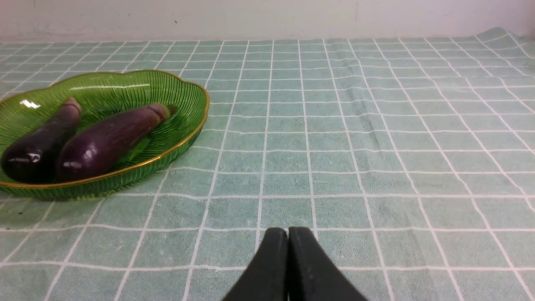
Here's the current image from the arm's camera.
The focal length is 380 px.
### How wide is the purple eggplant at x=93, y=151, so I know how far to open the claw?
1.6 inches

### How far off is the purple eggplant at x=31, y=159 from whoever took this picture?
13.7 inches

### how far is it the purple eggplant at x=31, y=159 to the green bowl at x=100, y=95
6.9 inches

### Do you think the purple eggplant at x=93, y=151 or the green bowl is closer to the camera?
the purple eggplant

